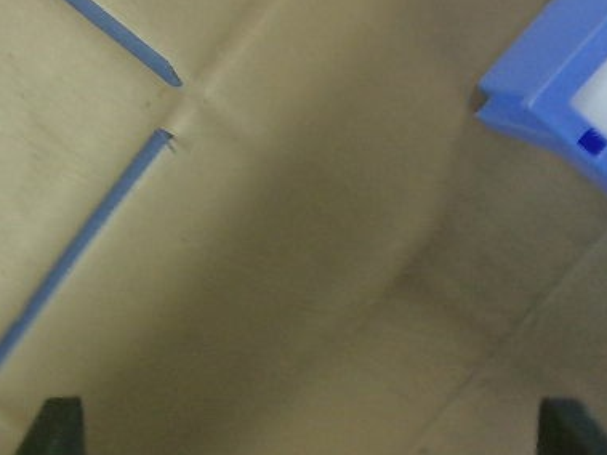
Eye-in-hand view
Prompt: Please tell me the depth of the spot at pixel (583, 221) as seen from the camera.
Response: 17.2 in

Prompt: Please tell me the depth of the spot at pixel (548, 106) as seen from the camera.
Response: 13.3 in

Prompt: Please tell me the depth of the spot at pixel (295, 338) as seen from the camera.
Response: 17.5 in

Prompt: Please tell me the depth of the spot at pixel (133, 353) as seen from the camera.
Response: 17.4 in

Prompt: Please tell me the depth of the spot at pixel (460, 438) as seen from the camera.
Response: 18.3 in

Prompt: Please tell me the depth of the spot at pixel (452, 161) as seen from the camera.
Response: 16.8 in

